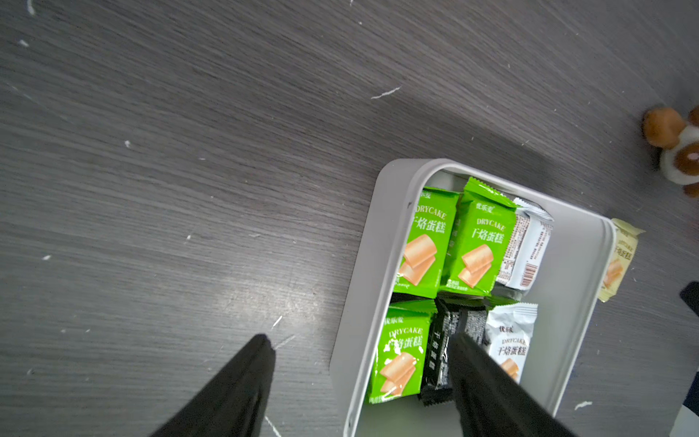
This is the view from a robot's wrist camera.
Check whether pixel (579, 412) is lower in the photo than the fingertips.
yes
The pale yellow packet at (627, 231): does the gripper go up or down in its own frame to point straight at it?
down
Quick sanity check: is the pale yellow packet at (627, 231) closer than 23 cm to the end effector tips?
no
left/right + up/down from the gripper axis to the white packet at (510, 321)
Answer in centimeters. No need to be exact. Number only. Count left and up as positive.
(-13, -8)
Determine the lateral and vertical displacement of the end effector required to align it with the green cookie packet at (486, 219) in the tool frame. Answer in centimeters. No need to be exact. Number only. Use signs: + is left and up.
(-10, 0)
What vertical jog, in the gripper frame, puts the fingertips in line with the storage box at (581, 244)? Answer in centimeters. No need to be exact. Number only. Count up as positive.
-3
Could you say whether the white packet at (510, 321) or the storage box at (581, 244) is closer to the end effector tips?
white packet
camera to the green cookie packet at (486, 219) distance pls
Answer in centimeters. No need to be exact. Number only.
18
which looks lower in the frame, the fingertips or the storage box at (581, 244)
the fingertips
